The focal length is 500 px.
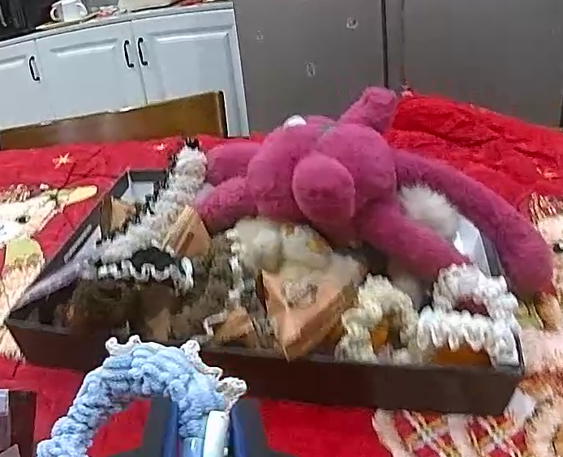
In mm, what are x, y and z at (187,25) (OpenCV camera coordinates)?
(-309, -729, 1651)

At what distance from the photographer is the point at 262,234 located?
295mm

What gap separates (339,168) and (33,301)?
210mm

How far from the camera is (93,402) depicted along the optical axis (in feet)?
0.42

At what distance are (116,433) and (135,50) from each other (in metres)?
1.71

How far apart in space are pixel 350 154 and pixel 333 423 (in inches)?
5.88

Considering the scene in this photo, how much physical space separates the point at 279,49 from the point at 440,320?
1147mm

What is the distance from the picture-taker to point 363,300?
0.26 metres

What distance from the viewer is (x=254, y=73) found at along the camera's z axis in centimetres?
130.7

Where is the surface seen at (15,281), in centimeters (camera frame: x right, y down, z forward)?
(-22.3, 4.2, 37.6)

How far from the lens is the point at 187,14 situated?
5.349 ft

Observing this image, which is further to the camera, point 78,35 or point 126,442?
point 78,35

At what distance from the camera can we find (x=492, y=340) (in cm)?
22.4

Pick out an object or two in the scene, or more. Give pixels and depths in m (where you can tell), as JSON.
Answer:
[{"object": "pink plush toy", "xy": [325, 190], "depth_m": 0.243}, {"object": "dark tray", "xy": [374, 381], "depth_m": 0.246}, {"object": "blue braided ring", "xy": [131, 409]}]

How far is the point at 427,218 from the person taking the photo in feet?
0.98

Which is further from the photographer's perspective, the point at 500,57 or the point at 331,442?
the point at 500,57

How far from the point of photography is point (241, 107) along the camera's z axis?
178.7cm

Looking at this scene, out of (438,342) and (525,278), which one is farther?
(525,278)
